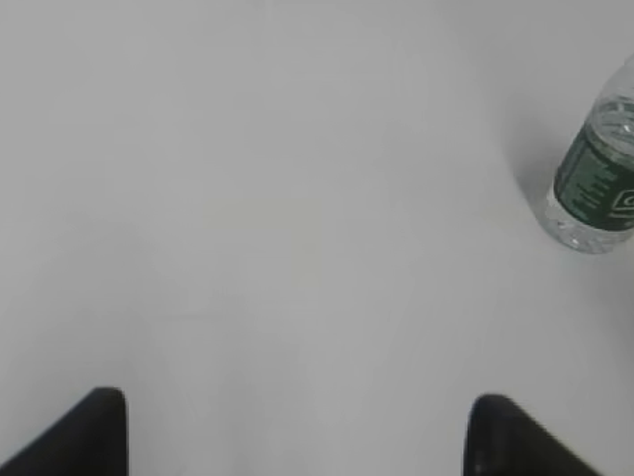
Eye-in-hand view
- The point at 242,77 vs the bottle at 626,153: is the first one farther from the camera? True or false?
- true
